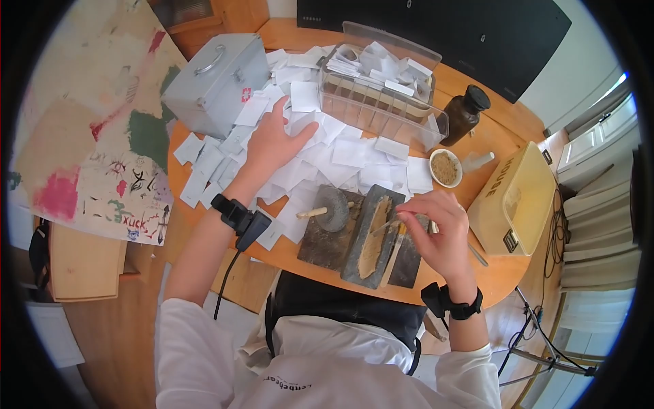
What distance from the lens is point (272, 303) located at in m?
0.506

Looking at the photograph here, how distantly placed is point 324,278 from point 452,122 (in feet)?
1.387

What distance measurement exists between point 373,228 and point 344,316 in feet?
0.749

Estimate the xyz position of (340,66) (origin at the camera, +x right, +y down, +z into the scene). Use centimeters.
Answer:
(3.1, -29.0, 39.8)

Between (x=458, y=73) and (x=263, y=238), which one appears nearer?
(x=263, y=238)

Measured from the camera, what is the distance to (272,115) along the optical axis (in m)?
0.326

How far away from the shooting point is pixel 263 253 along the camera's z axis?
0.390m

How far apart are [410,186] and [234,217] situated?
1.140 ft

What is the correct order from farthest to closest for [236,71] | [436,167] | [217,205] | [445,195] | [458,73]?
[458,73], [436,167], [236,71], [217,205], [445,195]

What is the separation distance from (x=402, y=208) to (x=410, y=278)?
7.29 inches

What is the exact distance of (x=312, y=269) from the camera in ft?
1.276

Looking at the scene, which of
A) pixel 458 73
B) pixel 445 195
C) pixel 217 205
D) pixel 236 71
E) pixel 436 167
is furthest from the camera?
pixel 458 73

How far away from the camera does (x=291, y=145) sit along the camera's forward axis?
0.317 meters

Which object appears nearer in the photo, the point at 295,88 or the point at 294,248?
the point at 294,248

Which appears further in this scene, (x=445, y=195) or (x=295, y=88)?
(x=295, y=88)

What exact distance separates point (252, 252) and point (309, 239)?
123mm

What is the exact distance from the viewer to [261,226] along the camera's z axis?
31.6 centimetres

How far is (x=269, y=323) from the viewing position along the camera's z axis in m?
0.456

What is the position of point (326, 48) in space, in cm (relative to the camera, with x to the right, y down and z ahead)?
(0.2, -44.4, 51.2)

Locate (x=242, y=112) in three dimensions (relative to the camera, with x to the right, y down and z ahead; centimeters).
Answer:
(-19.9, -20.1, 43.9)

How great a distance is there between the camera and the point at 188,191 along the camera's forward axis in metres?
0.415

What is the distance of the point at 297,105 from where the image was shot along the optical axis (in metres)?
0.427

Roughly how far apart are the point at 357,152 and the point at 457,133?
0.806 feet
